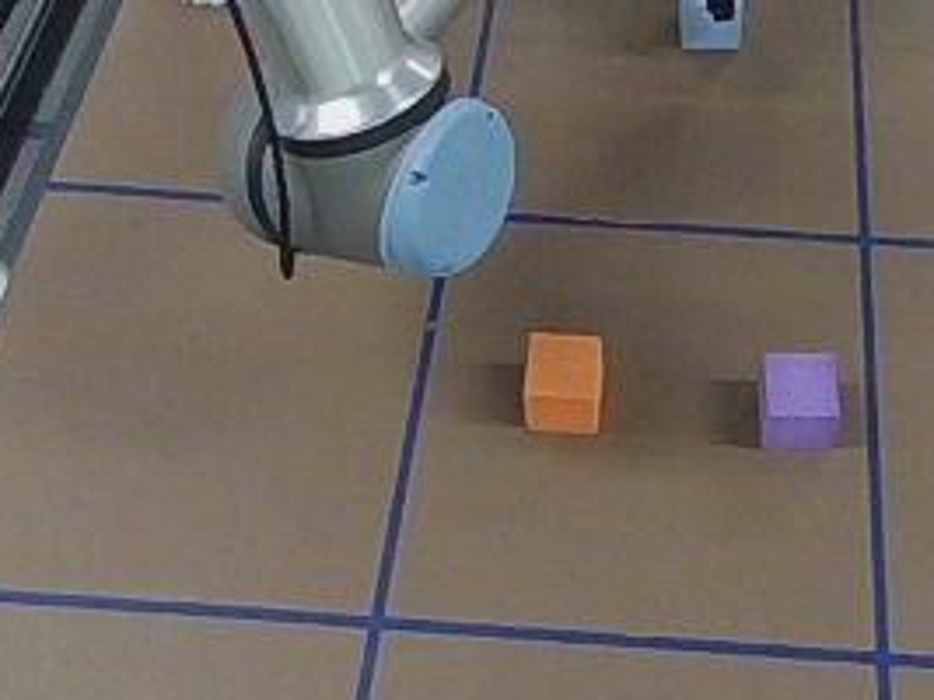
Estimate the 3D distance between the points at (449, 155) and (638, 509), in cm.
41.2
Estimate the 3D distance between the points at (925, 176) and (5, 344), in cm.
87.5
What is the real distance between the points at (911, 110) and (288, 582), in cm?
76.1
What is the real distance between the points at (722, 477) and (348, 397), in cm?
33.5
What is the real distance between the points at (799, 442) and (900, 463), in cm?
8.8
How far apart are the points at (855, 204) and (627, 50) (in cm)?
30.2
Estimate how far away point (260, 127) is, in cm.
85.8
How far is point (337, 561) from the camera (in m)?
1.05
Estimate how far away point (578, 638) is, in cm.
101.0
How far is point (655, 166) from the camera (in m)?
1.29
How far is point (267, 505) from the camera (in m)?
1.07
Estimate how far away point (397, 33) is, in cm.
77.9
